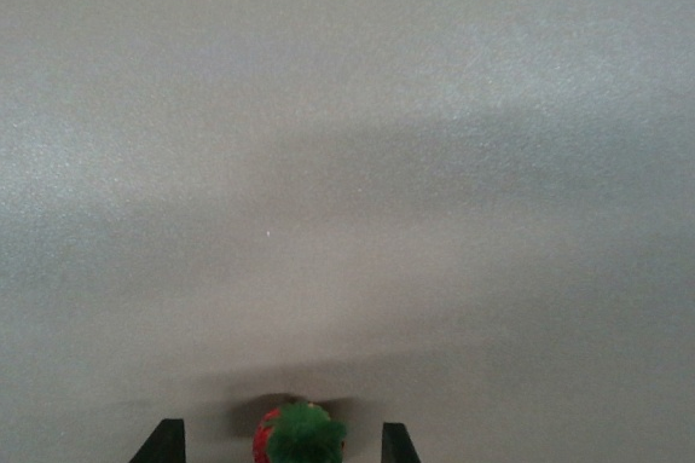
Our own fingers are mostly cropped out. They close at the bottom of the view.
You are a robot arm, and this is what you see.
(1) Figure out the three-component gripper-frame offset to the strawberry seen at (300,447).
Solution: 0.7 centimeters to the right, then 0.9 centimeters up, then 1.0 centimeters back
